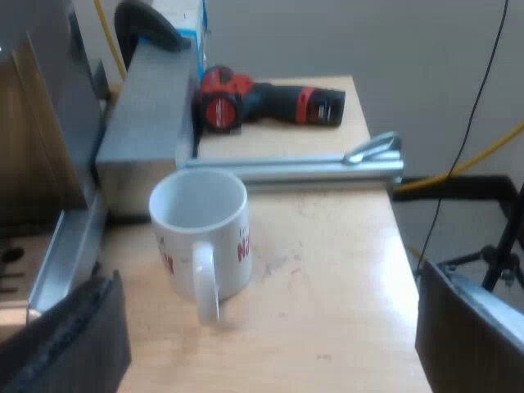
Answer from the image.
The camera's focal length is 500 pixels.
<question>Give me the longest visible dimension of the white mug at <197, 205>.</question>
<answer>about 13.6cm</answer>
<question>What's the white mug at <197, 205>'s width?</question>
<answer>about 7.5cm</answer>
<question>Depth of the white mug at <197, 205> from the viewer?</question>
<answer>about 46.4cm</answer>
